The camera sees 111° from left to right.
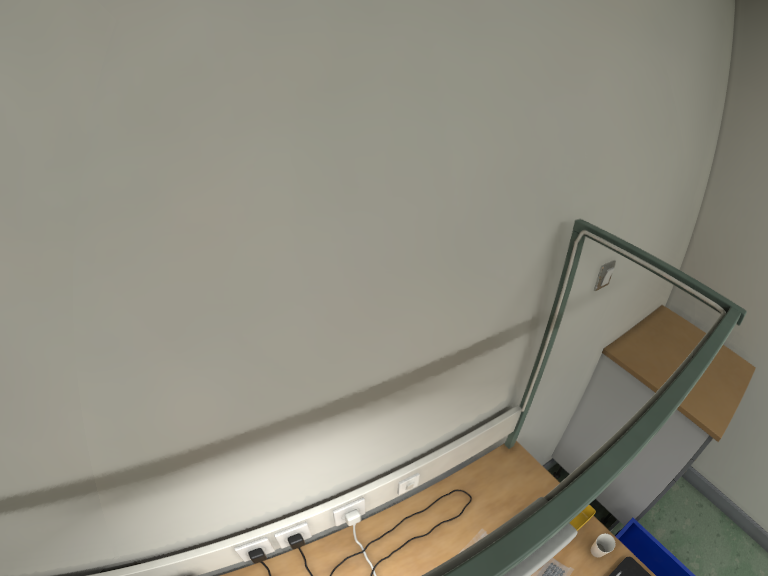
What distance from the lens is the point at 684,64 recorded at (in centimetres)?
83.6

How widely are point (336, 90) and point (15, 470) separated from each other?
0.789 meters

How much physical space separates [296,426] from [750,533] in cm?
257.7

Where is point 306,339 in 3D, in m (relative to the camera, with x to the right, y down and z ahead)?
(-0.121, 0.081, 0.609)

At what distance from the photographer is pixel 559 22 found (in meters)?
0.551

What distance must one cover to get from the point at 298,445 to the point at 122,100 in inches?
25.81

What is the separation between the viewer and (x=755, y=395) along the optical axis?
1.285 metres

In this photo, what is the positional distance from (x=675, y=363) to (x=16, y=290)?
1.917 m

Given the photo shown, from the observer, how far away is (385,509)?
1007 mm

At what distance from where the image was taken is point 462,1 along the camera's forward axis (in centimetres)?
45.5

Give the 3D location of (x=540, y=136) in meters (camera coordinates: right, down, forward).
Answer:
(0.290, -0.281, 0.660)

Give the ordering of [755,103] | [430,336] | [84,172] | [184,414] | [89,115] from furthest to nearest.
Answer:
[755,103] > [430,336] > [184,414] > [84,172] > [89,115]

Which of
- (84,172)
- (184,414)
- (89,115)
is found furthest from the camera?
(184,414)

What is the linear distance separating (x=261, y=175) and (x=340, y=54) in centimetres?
17.8

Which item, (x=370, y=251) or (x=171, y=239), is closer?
(x=171, y=239)

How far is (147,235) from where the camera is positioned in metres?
0.408

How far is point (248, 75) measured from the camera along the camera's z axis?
0.382 metres

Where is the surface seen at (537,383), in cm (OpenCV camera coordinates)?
(42.6, 26.5, 102.2)

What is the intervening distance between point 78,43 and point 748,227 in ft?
7.088

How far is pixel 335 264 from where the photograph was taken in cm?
57.0

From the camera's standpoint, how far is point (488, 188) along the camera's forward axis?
65.4cm

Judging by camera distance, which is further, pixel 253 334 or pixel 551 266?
pixel 551 266

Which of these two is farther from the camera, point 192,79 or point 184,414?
point 184,414
